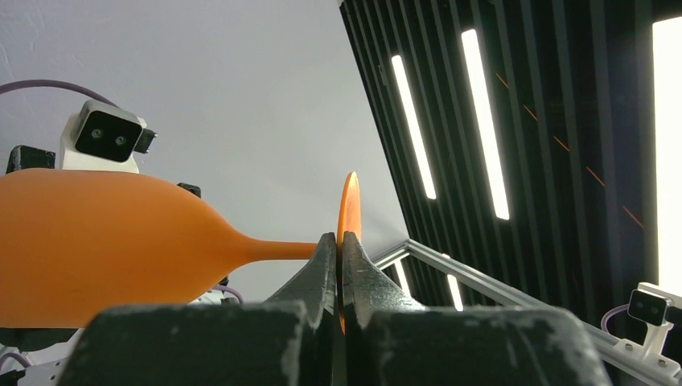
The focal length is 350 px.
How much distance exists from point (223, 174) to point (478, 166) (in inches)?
73.37

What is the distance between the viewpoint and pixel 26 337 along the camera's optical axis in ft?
1.01

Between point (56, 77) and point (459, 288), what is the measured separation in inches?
118.81

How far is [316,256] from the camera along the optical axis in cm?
11.1

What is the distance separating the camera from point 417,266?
3.56 m

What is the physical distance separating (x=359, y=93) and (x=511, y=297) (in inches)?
23.70

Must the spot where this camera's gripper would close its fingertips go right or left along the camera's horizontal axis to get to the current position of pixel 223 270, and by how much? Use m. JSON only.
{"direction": "left", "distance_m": 0.056}

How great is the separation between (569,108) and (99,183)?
1.85m

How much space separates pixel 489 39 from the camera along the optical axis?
187.4 centimetres

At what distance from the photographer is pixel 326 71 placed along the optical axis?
34.45 inches

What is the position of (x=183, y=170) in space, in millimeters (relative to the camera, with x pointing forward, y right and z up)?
(776, -365, 54)

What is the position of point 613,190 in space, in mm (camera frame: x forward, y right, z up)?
(1532, 1189, 18)

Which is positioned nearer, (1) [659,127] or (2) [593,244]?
(1) [659,127]

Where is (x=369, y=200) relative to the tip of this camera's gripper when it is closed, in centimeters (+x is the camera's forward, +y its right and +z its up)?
(83.4, 6.7, 0.0)

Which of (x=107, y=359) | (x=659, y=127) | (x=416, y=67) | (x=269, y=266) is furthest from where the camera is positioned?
(x=416, y=67)

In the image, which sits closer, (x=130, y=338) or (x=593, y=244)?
(x=130, y=338)

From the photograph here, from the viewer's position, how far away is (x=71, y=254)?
0.14 m

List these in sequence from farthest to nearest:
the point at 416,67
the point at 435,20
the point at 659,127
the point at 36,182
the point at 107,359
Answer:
the point at 416,67, the point at 435,20, the point at 659,127, the point at 36,182, the point at 107,359

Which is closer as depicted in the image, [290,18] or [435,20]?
[290,18]

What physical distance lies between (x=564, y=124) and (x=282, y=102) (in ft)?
4.97

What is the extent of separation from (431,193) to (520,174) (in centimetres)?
91.4

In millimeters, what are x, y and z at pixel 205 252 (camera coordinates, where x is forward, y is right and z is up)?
(158, -64, -26)

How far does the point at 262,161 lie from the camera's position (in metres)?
0.84

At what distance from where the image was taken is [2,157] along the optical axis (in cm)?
64.7

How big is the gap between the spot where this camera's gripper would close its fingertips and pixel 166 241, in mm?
77

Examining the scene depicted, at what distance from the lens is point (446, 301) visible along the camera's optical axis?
3273 millimetres

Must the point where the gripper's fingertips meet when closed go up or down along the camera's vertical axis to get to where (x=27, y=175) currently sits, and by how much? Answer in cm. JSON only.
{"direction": "up", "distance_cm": 2.7}
